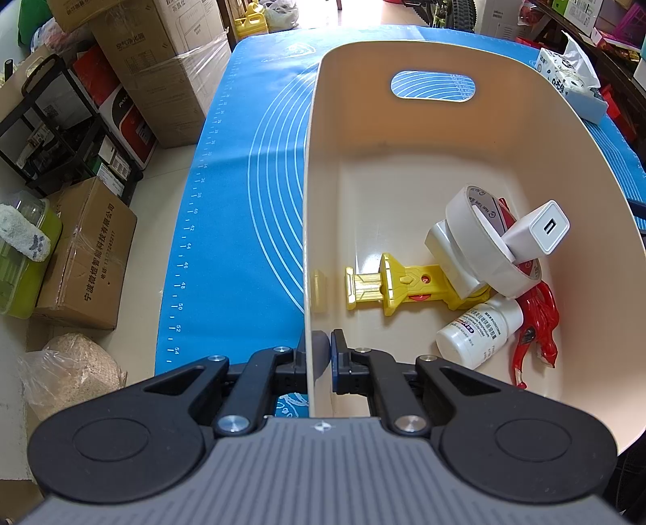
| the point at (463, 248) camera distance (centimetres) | 17 |
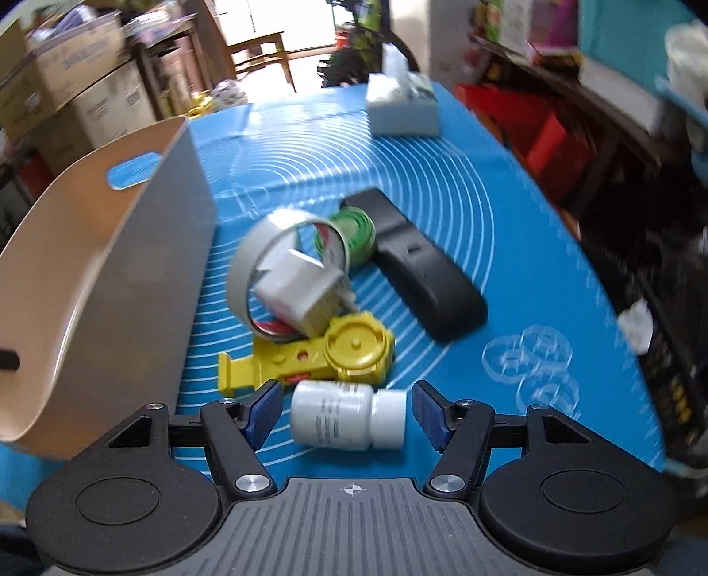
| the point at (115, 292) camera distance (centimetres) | 14 |
